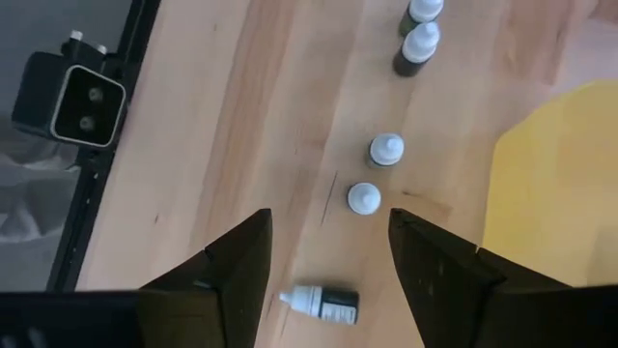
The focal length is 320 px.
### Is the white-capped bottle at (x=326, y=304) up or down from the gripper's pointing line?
down

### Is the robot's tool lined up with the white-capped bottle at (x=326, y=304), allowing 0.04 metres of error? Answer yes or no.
no

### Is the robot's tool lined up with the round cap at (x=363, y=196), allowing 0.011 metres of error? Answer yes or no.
no

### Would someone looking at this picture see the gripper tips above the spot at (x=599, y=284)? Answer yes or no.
yes

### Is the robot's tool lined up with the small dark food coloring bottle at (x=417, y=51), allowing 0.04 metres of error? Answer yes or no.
no

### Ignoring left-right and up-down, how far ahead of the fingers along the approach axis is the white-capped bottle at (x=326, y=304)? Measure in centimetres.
5.2 centimetres

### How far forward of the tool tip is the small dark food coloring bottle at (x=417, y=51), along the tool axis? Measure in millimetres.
95 millimetres

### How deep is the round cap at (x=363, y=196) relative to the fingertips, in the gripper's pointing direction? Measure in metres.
0.054 metres

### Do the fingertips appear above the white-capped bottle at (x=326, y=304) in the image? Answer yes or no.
yes

